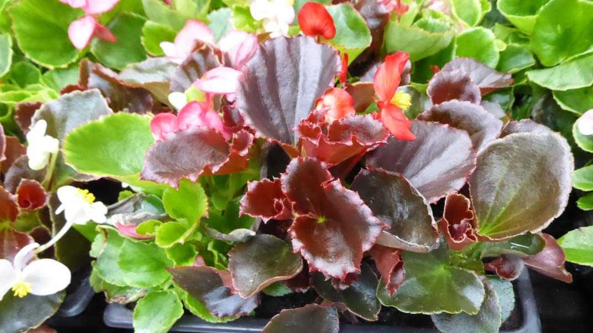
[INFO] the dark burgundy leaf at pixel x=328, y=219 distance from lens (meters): 0.36
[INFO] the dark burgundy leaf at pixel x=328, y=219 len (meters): 0.06
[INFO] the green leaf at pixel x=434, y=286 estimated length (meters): 0.05
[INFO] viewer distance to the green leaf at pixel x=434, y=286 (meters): 0.39
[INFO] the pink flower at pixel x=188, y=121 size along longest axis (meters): 0.03
